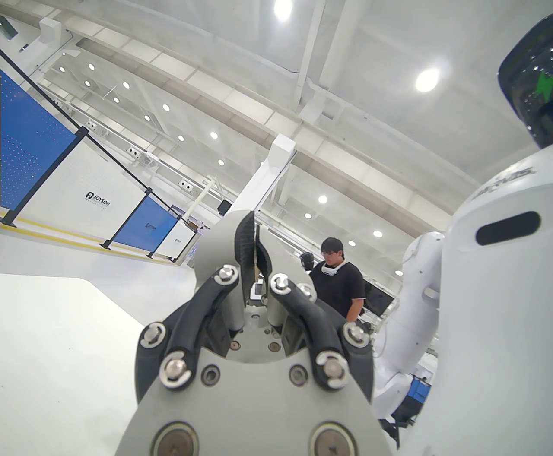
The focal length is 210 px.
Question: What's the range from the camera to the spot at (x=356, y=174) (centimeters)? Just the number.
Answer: 357.1

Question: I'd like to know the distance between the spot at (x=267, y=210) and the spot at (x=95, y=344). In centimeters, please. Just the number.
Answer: 605.9

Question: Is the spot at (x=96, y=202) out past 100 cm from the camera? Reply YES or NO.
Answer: YES

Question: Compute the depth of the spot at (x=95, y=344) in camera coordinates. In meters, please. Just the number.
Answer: 0.405

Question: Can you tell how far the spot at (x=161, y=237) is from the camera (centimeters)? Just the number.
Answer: 436.8

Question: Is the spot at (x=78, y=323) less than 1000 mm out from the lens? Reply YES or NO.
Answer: YES

